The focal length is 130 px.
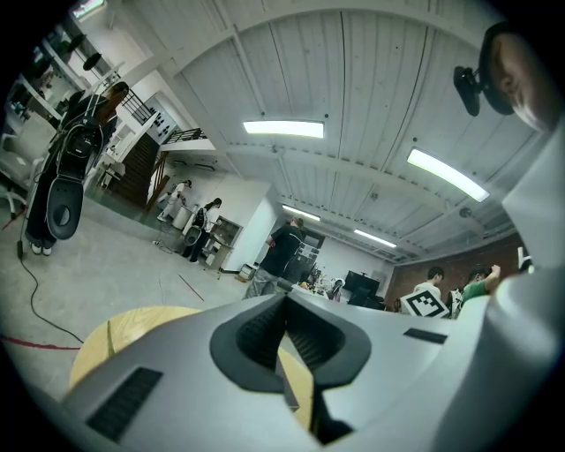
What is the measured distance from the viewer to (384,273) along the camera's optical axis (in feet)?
13.37

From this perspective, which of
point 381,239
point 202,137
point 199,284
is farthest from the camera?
point 202,137

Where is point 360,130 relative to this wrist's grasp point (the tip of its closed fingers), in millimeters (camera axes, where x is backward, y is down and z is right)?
(-1258, -1336, 1030)

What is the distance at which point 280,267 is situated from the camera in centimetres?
161.6

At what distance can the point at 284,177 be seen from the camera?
10.581 ft

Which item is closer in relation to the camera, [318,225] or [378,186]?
[378,186]

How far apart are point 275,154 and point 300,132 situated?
99.2cm

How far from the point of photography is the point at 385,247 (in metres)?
3.84

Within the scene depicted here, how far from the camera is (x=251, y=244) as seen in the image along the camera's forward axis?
12.894 ft

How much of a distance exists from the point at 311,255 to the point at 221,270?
3154mm

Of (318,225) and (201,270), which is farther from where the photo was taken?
(318,225)

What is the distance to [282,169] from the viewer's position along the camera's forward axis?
9.665ft

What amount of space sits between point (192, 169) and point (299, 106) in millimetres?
5543

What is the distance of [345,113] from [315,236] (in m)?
4.22

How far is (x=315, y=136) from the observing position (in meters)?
1.39

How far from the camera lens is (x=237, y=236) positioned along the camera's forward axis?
3.38m

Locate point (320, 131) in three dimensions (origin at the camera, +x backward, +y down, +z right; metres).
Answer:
(-1.297, -1.105, 0.437)

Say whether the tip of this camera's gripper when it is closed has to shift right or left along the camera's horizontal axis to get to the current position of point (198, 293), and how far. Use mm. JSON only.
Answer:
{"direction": "left", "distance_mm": 1254}

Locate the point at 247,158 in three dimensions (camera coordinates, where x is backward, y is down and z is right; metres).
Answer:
(-3.160, -1.785, -0.891)

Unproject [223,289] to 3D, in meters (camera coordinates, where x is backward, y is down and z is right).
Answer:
(-2.304, 1.201, -1.122)

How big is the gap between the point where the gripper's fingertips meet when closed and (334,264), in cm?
499.2

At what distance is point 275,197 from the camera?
4.28 m

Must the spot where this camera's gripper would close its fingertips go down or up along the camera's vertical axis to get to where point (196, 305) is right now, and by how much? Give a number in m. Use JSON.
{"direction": "down", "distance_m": 0.948}

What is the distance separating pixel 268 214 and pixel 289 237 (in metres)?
2.71

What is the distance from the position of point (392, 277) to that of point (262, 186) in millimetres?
5700

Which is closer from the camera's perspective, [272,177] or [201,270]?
[201,270]

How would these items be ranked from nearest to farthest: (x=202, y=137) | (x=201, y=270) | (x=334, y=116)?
1. (x=334, y=116)
2. (x=201, y=270)
3. (x=202, y=137)
